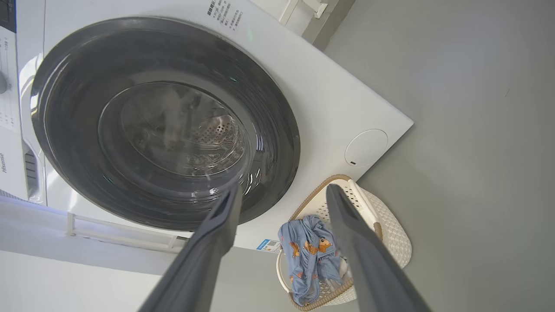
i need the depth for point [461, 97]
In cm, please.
43.5 centimetres.
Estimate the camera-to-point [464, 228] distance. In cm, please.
I'd estimate 35.9 centimetres.
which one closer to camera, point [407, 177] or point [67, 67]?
Point [67, 67] is in front.
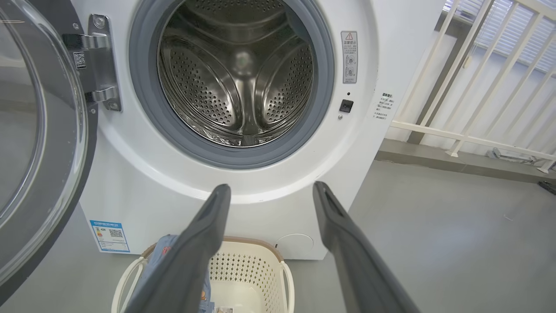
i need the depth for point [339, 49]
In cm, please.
34.7 centimetres.
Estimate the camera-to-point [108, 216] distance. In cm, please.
I'd estimate 44.0 centimetres.
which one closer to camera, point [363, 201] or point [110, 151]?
Point [110, 151] is in front.
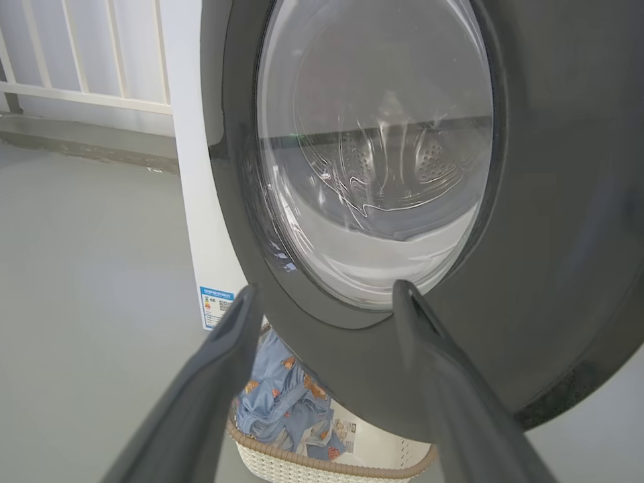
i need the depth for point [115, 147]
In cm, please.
130.2 centimetres.
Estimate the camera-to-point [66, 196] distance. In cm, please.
I'd estimate 110.1 centimetres.
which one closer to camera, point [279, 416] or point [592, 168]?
Point [592, 168] is in front.
